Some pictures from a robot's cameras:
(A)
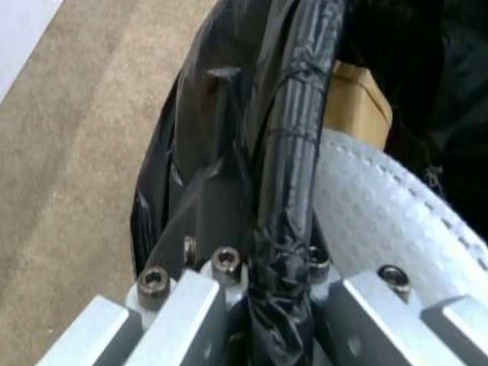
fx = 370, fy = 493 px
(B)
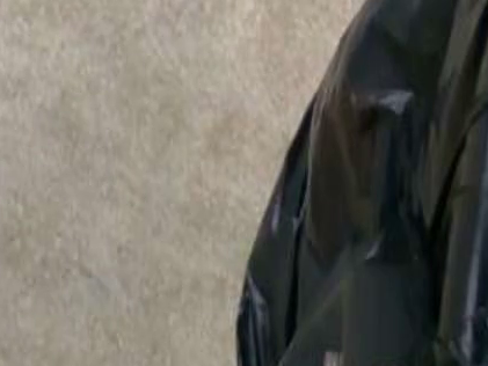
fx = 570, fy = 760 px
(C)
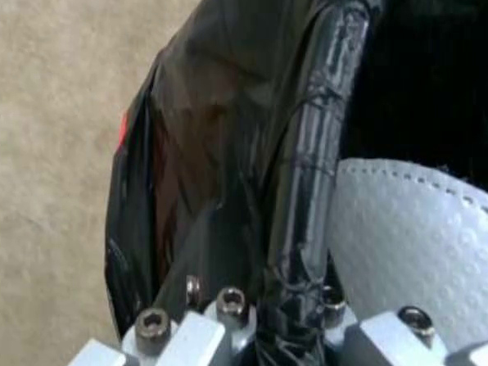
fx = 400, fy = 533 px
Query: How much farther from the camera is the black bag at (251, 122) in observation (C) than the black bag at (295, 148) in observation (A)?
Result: 2.9 cm
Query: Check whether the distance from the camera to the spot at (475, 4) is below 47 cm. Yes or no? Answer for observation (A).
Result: yes
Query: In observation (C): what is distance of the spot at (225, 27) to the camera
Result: 12.5 cm
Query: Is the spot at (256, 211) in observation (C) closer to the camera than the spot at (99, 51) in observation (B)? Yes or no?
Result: yes
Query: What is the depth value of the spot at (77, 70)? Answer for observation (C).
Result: 69.1 cm
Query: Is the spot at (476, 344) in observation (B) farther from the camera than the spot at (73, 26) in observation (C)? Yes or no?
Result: no
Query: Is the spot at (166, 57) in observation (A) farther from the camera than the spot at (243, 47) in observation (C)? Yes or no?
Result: yes
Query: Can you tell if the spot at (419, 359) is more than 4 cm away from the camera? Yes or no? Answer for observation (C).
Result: yes
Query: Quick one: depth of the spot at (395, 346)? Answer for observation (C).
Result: 8.2 cm
